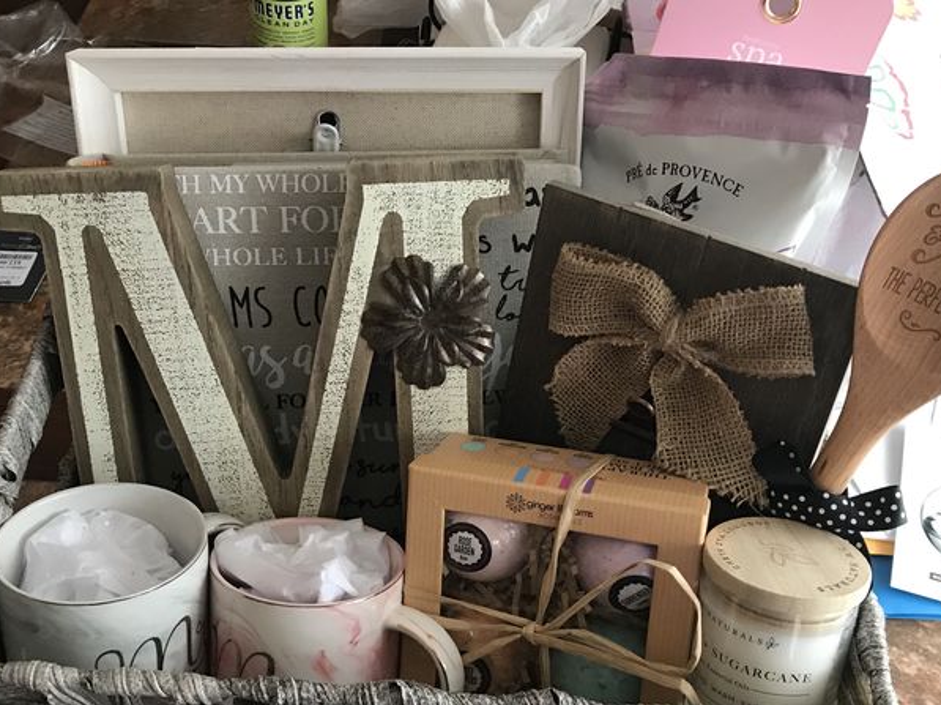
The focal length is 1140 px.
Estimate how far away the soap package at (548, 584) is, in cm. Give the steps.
Opposite edges: (405, 568), (699, 568)
True size ≈ 16.0 cm
Size in pixels = 699 − 405 = 294 px
Distance = focal length × true size / size in pixels = 1140 × 16.0 / 294 = 62.0 cm
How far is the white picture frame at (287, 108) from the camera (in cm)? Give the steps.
Opposite edges: (72, 105), (584, 105)
True size ≈ 31.6 cm
Size in pixels = 584 − 72 = 512 px
Distance = focal length × true size / size in pixels = 1140 × 31.6 / 512 = 70.4 cm
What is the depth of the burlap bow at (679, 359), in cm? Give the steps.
Opposite edges: (548, 324), (814, 374)
True size ≈ 15.2 cm
Size in pixels = √((814 − 548)² + (374 − 324)²) = 271 px
Distance = focal length × true size / size in pixels = 1140 × 15.2 / 271 = 63.9 cm
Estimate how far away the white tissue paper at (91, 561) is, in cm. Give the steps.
Opposite edges: (22, 564), (182, 565)
True size ≈ 8.7 cm
Size in pixels = √((182 − 22)² + (565 − 564)²) = 160 px
Distance = focal length × true size / size in pixels = 1140 × 8.7 / 160 = 62.0 cm
